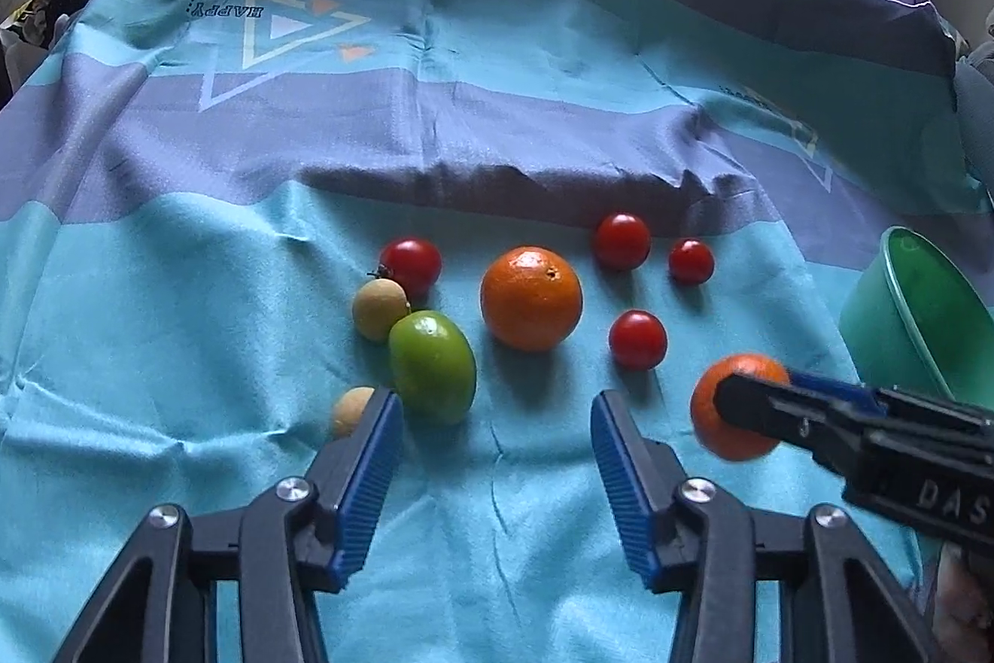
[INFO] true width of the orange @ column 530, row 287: 0.044 m
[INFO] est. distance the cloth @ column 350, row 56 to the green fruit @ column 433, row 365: 0.291 m
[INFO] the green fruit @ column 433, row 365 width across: 0.031 m
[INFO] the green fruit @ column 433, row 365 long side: 0.044 m
